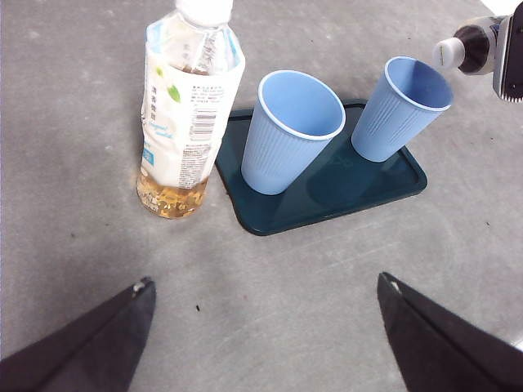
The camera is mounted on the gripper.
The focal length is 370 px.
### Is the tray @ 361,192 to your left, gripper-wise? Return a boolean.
False

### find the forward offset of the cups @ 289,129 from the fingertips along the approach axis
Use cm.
Approximately 20 centimeters

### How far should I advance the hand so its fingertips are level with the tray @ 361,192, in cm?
Approximately 31 centimeters

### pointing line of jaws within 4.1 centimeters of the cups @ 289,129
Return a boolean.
True

